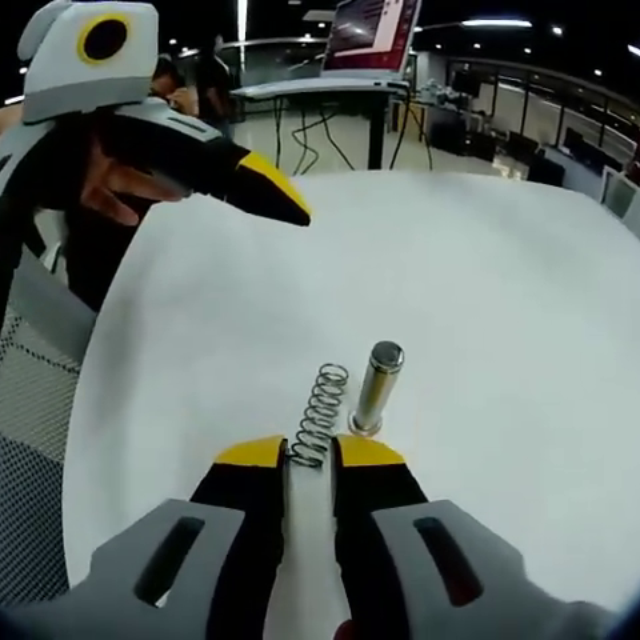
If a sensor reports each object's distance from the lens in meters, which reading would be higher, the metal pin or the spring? the spring
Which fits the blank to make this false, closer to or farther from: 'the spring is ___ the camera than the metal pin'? closer to
